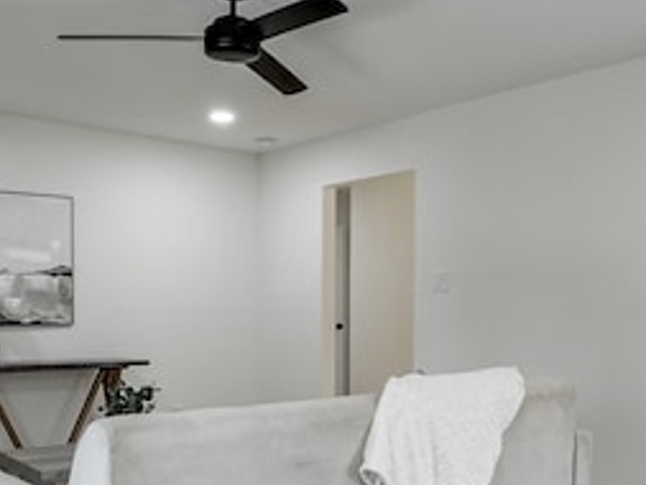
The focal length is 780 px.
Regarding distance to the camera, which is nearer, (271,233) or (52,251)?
(52,251)

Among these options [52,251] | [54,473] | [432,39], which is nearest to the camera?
[54,473]

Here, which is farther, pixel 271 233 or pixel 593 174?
pixel 271 233

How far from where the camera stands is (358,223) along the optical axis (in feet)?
21.5

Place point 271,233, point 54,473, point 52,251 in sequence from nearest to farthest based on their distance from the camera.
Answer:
point 54,473
point 52,251
point 271,233

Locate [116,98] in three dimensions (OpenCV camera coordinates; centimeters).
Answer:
(-123, -84, 481)

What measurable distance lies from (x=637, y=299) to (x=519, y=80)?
1371 millimetres

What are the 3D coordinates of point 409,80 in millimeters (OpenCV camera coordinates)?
(484, -877, 4397)

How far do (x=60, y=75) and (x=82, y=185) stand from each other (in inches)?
50.3

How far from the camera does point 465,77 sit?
170 inches

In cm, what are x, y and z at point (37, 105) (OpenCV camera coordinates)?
(-177, -83, 501)

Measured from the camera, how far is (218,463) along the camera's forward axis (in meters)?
1.77

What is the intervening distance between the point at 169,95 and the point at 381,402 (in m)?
3.08

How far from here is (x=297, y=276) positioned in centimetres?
603

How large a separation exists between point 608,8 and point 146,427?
2.66 metres

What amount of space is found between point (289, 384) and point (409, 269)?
131 centimetres

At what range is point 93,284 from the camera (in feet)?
18.0

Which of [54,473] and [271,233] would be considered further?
[271,233]

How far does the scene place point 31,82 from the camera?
4.52m

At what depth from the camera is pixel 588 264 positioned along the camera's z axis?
4.06 meters

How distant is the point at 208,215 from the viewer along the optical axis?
6.13 metres

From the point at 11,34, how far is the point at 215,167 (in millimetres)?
2568

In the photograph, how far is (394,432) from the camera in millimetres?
2075
